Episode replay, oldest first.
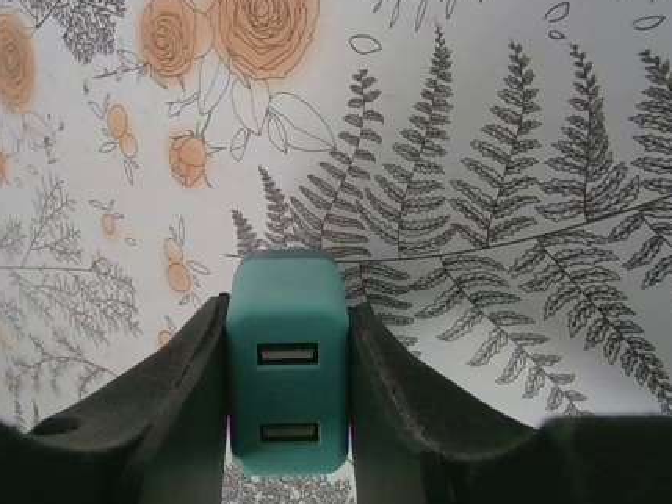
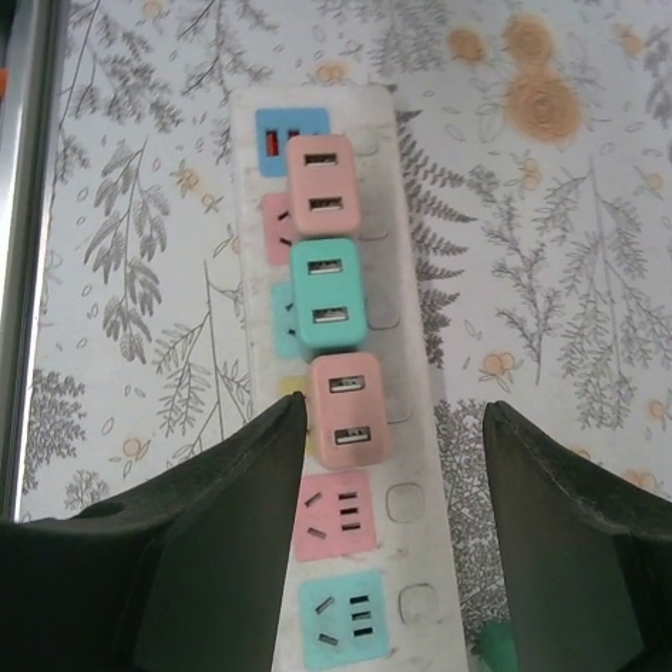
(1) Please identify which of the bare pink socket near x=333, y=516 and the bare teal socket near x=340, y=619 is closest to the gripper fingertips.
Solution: the bare pink socket
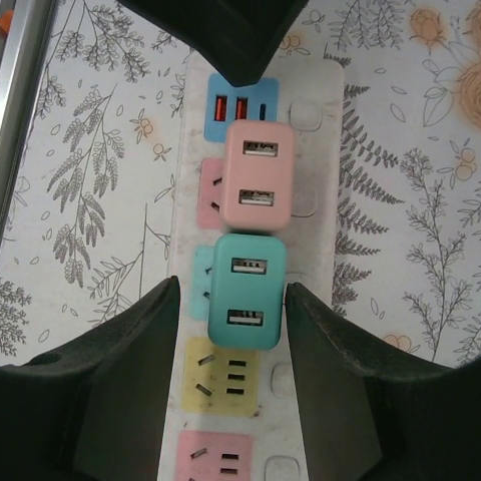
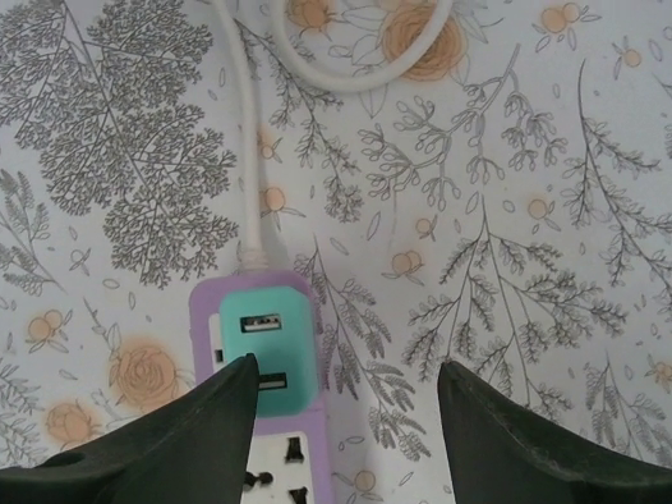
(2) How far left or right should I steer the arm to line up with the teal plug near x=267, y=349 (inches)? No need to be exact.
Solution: left by 1 in
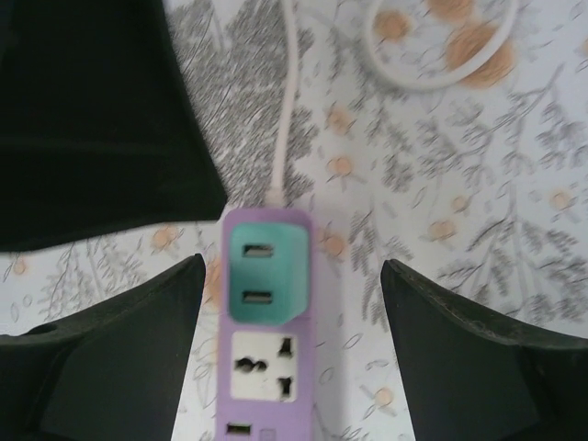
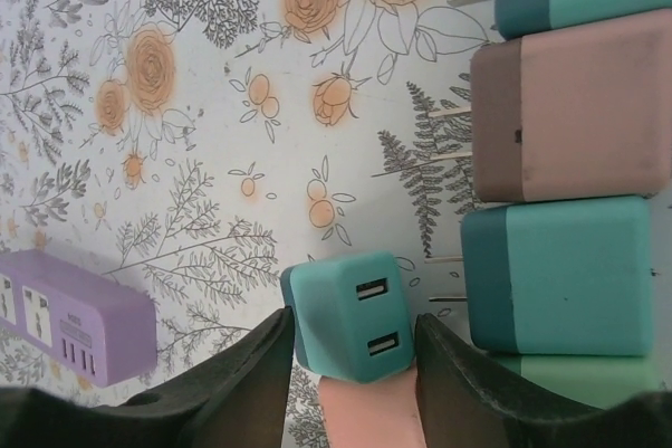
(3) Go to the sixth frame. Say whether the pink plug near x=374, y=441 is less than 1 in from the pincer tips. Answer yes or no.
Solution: no
